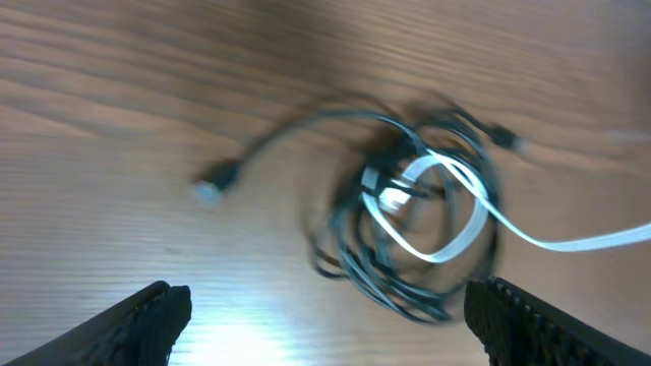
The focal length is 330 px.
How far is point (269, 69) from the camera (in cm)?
23.7
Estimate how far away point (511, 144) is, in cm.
31.0
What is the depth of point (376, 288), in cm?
26.2
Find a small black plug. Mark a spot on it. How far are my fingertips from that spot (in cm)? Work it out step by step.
Where the fingertips would meet: pixel (324, 300), depth ≈ 9.5 cm
Small black plug: pixel (218, 178), depth ≈ 22.2 cm
Ahead = object depth - fingertip depth = 22.2 - 9.5 = 12.7 cm
Right of the fingertips ≈ -7.3 cm
Down from the fingertips ≈ -3.7 cm
Total distance = sqrt(ahead^2 + right^2 + down^2) = sqrt(12.7^2 + (-7.3)^2 + (-3.7)^2) = 15.1 cm
